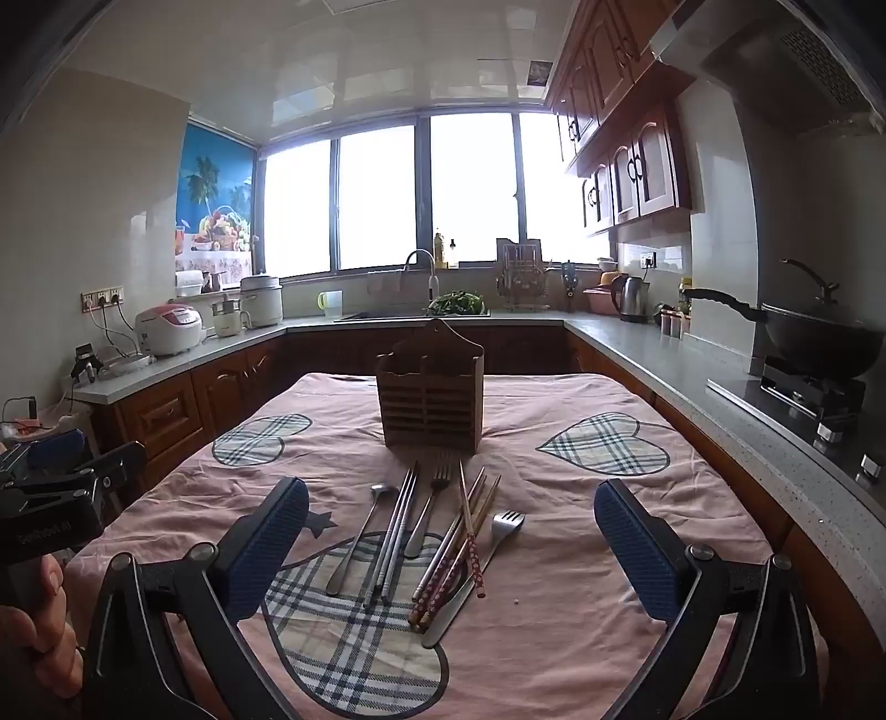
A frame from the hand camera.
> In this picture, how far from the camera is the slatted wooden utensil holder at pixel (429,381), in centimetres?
47.0 cm
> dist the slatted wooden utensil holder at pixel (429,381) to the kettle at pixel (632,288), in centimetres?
140.6 cm
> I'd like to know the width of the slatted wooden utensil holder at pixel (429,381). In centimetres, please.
15.2 cm
